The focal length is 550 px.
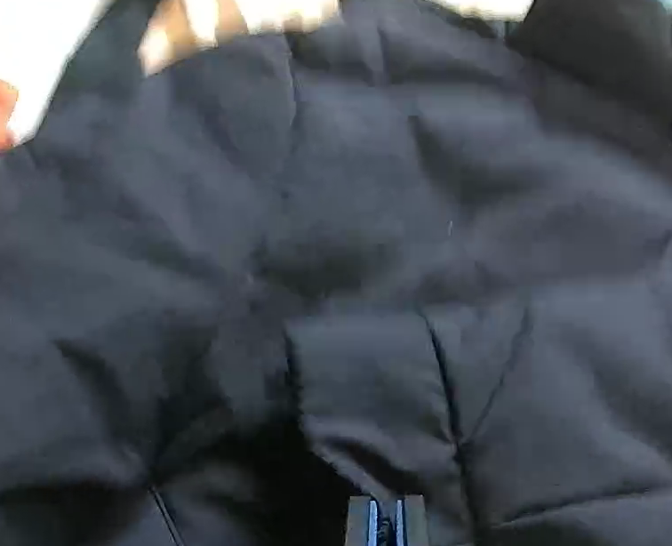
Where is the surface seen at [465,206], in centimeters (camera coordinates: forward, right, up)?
(19.0, 4.6, 2.5)

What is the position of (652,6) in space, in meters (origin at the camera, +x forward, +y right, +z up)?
(0.226, 0.158, 0.149)

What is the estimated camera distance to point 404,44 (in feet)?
0.783

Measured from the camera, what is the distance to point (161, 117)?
0.209m

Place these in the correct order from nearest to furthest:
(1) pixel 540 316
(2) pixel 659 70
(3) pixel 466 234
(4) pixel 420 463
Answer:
1. (4) pixel 420 463
2. (1) pixel 540 316
3. (3) pixel 466 234
4. (2) pixel 659 70

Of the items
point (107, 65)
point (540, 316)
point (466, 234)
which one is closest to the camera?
point (540, 316)

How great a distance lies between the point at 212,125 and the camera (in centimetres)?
20.4

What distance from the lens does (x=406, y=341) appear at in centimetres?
14.5

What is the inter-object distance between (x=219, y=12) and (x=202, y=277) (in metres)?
0.186

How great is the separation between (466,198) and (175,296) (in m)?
0.106

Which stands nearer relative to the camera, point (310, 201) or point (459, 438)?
point (459, 438)

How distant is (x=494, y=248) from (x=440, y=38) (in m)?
0.122

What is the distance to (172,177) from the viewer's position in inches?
7.20

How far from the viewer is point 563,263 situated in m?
0.181

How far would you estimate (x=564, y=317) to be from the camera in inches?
6.16

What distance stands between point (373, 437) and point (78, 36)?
1.001 ft

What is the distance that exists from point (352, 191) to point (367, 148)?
2.2cm

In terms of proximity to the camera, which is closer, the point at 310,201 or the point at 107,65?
the point at 310,201

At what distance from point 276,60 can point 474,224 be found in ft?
0.380

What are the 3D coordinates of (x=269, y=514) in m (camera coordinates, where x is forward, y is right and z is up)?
(0.138, -0.019, -0.066)

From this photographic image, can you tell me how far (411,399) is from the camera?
5.40 inches

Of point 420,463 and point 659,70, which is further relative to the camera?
point 659,70

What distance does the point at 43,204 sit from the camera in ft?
0.563
